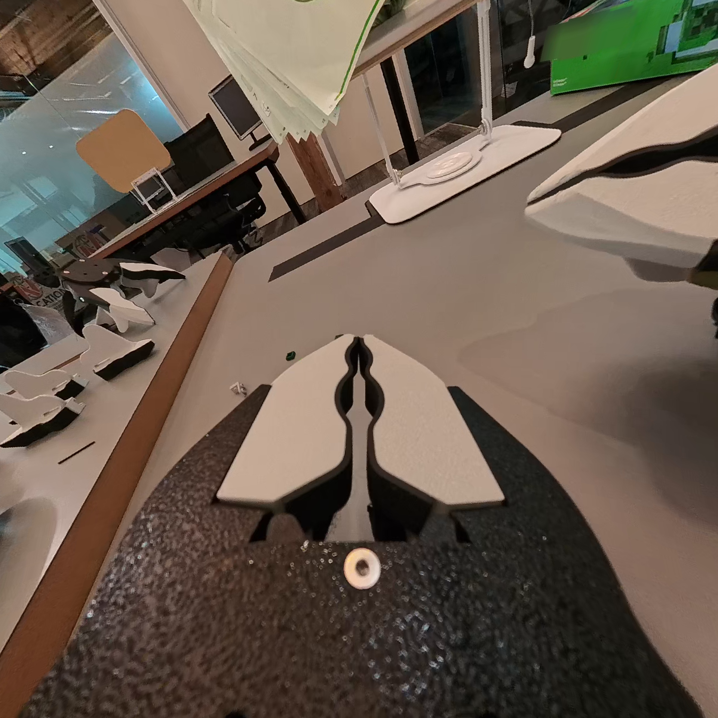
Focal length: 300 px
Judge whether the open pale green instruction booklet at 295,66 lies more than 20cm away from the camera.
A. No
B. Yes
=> B. Yes
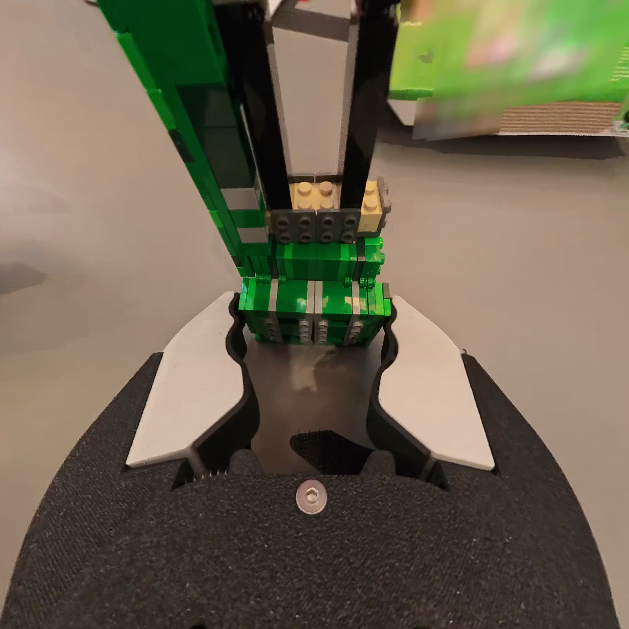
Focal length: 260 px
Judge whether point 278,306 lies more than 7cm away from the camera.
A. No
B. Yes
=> B. Yes
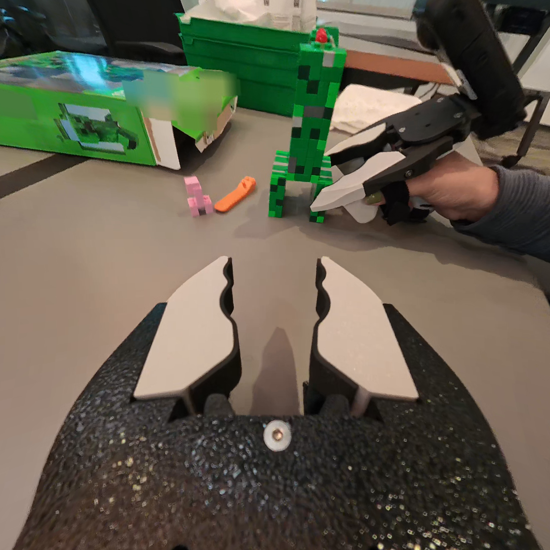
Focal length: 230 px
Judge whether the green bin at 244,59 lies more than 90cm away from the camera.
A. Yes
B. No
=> B. No
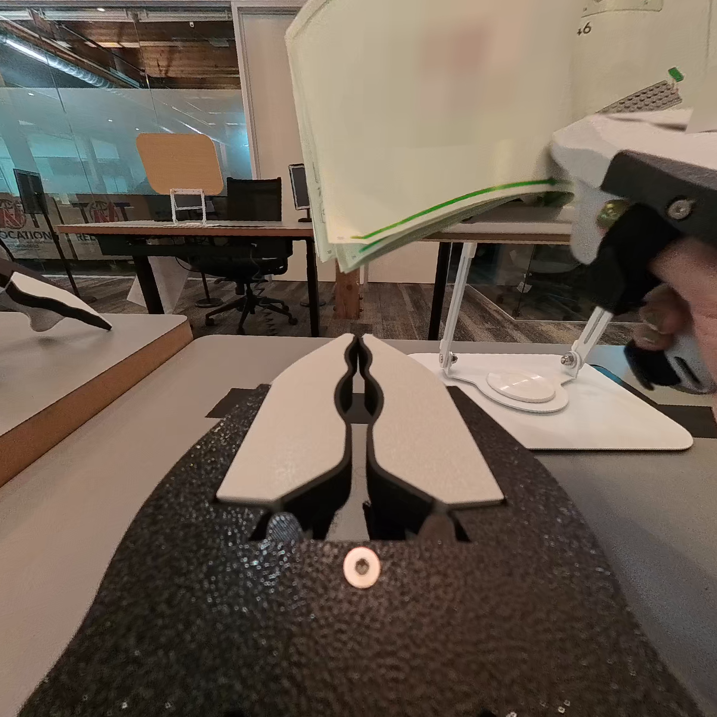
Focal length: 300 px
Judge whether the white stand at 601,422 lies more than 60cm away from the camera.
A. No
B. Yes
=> A. No
